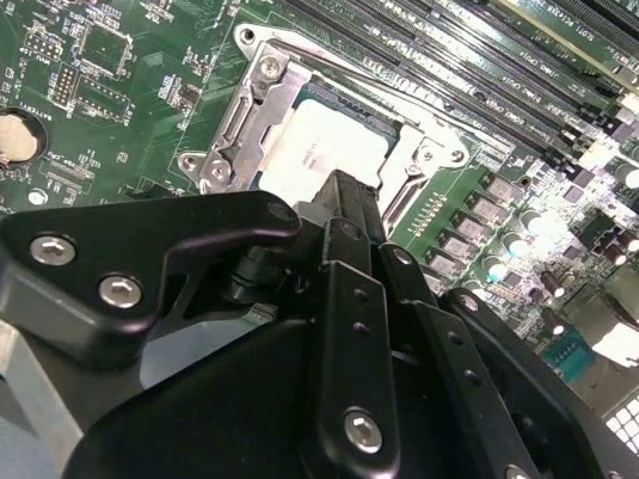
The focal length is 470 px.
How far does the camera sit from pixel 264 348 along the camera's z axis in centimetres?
7.9

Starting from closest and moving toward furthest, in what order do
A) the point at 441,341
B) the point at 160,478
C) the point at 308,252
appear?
the point at 160,478
the point at 441,341
the point at 308,252

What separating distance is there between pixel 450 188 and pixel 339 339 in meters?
0.14

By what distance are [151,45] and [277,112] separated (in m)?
0.05

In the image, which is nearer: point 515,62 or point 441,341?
point 441,341

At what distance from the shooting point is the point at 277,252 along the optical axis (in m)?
0.11

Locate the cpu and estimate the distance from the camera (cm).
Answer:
(327,155), 18.7 cm

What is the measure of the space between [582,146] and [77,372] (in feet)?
0.60

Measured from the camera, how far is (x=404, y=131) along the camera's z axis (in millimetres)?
184

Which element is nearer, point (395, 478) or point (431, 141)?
point (395, 478)

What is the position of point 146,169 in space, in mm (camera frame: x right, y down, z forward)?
(-74, -30, 199)

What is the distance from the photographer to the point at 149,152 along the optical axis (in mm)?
195

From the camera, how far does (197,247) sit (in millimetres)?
89

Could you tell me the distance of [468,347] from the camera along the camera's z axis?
9.4cm

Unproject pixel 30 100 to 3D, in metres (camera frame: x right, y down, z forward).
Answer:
(-0.116, -0.056, 0.185)

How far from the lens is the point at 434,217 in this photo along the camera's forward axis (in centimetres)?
20.9

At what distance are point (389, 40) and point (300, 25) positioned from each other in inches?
1.31

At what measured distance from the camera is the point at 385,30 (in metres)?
0.17
